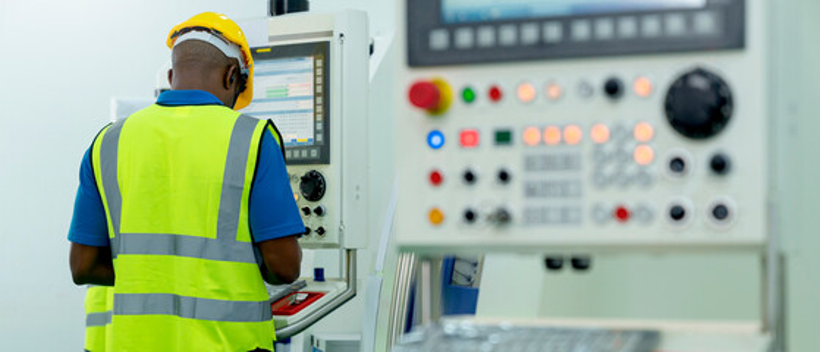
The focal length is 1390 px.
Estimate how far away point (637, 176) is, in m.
2.323
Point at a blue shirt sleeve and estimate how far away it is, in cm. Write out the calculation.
Location: (273, 197)
Endpoints: (266, 129), (276, 238)
Apparent size = √((276 - 266)² + (238 - 129)²) = 109 px
True size ≈ 23.7 cm
Depth = focal length × true size / apparent size = 1390 × 23.7 / 109 = 302.2 cm
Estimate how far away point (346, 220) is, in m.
3.510
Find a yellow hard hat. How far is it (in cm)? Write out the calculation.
Location: (226, 34)
Endpoints: (195, 16), (253, 99)
Apparent size = √((253 - 195)² + (99 - 16)²) = 101 px
True size ≈ 23.2 cm
Depth = focal length × true size / apparent size = 1390 × 23.2 / 101 = 319.3 cm
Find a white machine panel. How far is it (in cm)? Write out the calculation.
Location: (317, 116)
Endpoints: (302, 13), (338, 245)
Apparent size = √((338 - 302)² + (245 - 13)²) = 235 px
True size ≈ 59.5 cm
Depth = focal length × true size / apparent size = 1390 × 59.5 / 235 = 351.9 cm
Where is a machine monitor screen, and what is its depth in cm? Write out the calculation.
Location: (295, 99)
Endpoints: (282, 46), (310, 163)
Apparent size = √((310 - 282)² + (163 - 46)²) = 120 px
True size ≈ 30.9 cm
Depth = focal length × true size / apparent size = 1390 × 30.9 / 120 = 357.9 cm
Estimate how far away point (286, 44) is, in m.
3.593
